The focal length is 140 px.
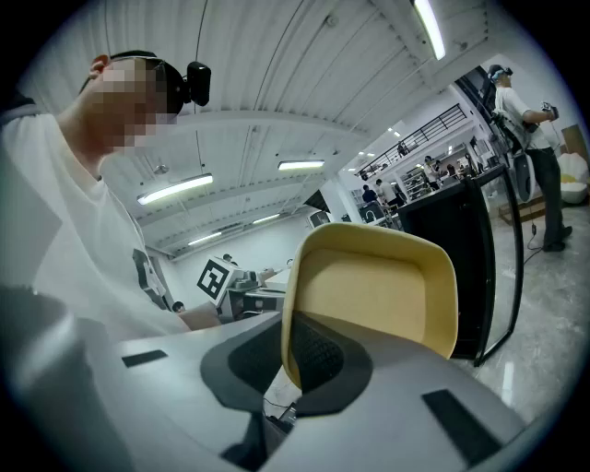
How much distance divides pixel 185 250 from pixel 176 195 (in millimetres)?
2607

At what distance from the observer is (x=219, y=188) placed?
2.76 meters

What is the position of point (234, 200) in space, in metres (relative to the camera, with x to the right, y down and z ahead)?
(-1.535, -1.094, 3.506)

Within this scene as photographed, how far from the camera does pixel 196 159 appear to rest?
1.71 m

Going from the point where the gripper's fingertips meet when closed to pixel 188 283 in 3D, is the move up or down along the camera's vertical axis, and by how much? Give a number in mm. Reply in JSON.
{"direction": "down", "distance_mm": 1367}

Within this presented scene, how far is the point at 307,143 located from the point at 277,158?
69.0 centimetres

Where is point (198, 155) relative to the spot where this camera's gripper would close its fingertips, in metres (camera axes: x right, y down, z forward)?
(-1.387, -1.341, 1.555)

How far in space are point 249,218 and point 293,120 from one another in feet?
11.21

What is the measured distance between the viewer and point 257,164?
2589mm

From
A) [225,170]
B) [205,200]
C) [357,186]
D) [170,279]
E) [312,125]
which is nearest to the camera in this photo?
[312,125]

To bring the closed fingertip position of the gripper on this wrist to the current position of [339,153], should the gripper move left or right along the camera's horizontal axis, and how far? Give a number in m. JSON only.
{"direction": "right", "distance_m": 1.303}

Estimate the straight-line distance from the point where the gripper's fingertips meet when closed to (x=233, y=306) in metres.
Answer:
0.12

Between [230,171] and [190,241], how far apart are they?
281.9 centimetres

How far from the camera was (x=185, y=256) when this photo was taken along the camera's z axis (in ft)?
13.28

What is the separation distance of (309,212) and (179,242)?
4734 mm

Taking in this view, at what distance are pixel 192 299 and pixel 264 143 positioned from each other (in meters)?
4.95

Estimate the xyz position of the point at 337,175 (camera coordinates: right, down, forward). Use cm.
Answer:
(143.7, -205.2, 399.8)

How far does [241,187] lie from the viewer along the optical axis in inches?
123.08

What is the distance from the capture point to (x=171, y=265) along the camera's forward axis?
377.2 cm

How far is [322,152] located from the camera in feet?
9.95

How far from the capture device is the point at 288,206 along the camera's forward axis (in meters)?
5.11

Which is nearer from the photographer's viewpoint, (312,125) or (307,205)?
(312,125)

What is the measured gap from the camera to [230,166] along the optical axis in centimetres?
227.8

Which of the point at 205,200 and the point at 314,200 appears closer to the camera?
the point at 205,200

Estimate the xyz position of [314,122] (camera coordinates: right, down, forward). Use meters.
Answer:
(0.379, -1.967, 1.872)

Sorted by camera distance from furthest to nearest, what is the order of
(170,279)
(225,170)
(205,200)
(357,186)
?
(357,186) > (170,279) > (205,200) > (225,170)

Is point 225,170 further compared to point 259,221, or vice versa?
point 259,221
